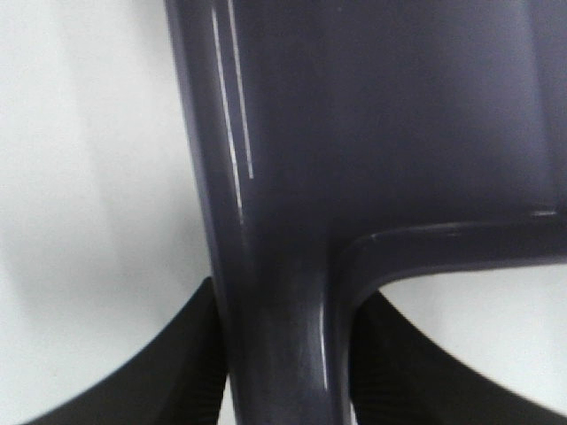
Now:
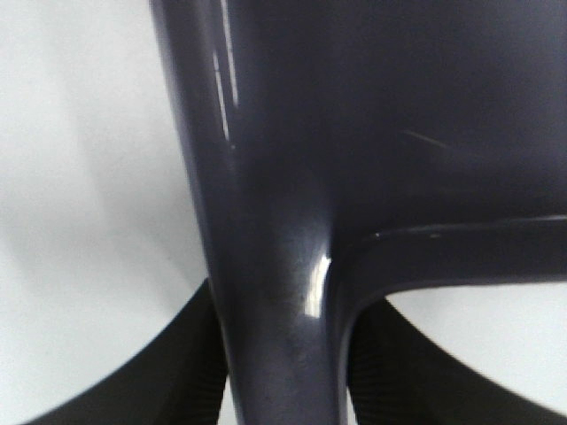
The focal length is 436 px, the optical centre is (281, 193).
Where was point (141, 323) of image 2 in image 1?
hidden
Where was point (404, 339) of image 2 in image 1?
on the gripper
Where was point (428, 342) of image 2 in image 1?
on the gripper
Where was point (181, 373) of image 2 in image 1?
on the gripper
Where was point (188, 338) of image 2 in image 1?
on the gripper
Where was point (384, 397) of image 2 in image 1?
on the gripper
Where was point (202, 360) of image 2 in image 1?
on the gripper
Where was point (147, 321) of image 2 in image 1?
hidden
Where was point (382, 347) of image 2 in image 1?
on the gripper
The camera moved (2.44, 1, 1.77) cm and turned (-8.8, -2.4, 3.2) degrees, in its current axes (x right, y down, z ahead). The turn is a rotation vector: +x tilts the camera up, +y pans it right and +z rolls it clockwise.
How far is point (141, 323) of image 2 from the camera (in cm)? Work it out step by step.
Same point in image 1: hidden, so can't triangulate
Estimated depth ≈ 15.6 cm
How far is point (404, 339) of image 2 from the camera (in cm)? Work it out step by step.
Same point in image 1: it moves with the camera, so can't triangulate
Estimated depth ≈ 8.5 cm
